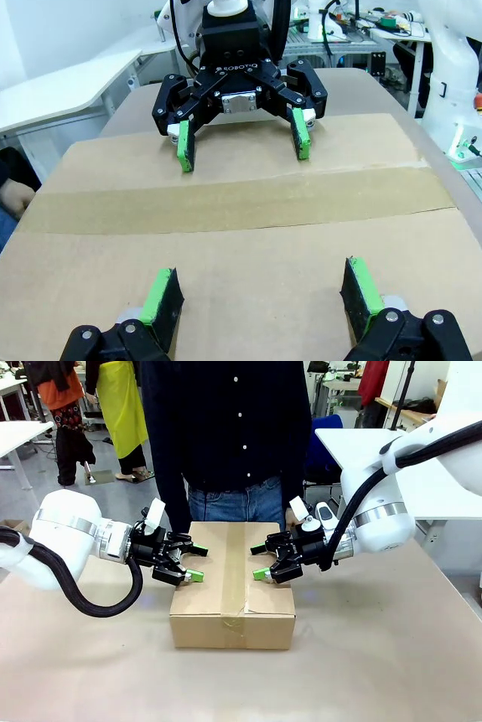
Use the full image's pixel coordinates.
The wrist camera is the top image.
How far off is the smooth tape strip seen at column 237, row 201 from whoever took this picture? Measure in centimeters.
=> 20.7 centimeters
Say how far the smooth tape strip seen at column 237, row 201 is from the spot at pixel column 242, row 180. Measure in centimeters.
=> 2.3 centimeters
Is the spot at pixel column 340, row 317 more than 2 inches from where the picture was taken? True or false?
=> true
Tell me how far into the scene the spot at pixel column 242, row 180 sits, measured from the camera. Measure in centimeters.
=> 22.4 centimeters
